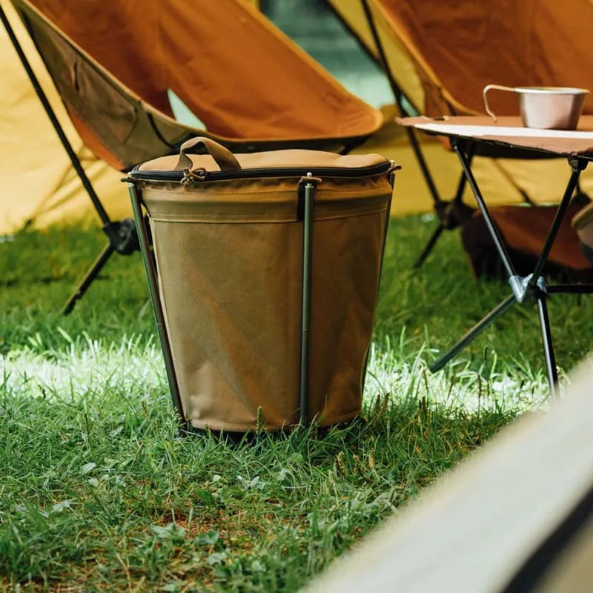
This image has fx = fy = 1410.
Q: distance camera the camping trash can
Answer in a sentence.
A: The camping trash can has a depth from the camera of 203 cm.
Q: Has the zipper got more than 300 cm of space between it and the camera?
A: No.
Q: What's the 3D distance the metal support pole at (305, 299) to the bag lid at (256, 164)? Answer in a sentence.
A: Between the metal support pole at (305, 299) and the bag lid at (256, 164), the distance is 22 cm.
Q: What is the direct line distance between the spot at (219, 363) and the camping trash can at (262, 280)? Answer in a sentence.
A: The distance of the spot at (219, 363) from the camping trash can at (262, 280) is about 14 cm.
Q: What distance separates the bag lid from the camera? Answer in a sentence.
A: The distance between the lens and the bag lid is 207 cm.
